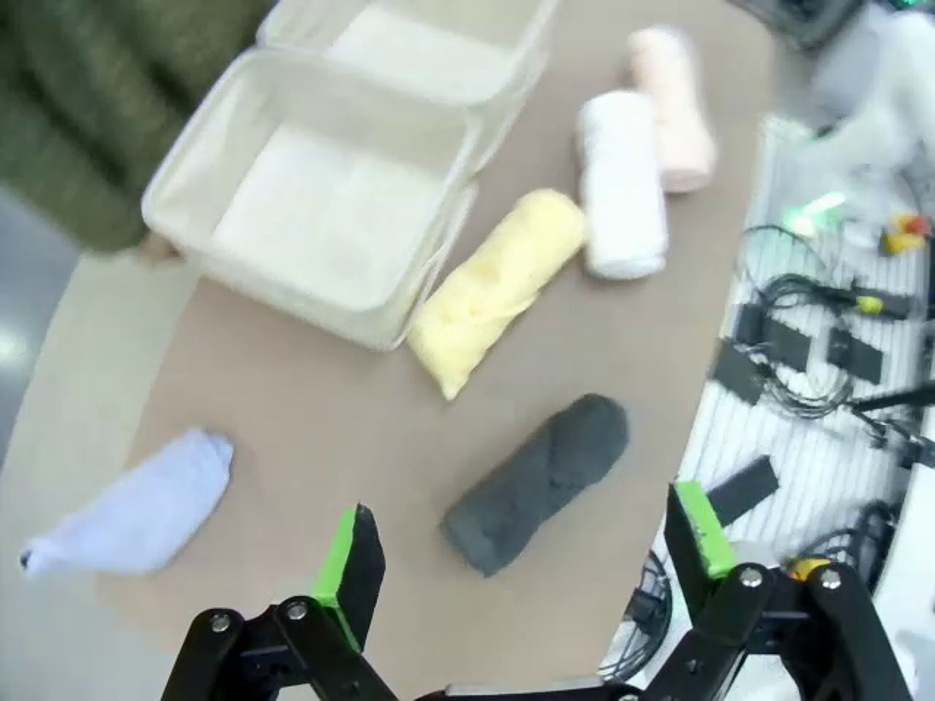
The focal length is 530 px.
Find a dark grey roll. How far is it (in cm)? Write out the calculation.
Position in the image: (570, 453)
Opposite edges: (462, 553), (619, 406)
Span in the image = sqrt((619 - 462)**2 + (553 - 406)**2) = 215 px
Actual span ~ 20.3 cm
Depth = focal length * actual span / span in the image = 530 * 20.3 / 215 = 50.0 cm
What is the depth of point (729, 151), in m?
0.623
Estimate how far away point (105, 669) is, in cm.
119.6
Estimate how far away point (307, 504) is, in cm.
53.4
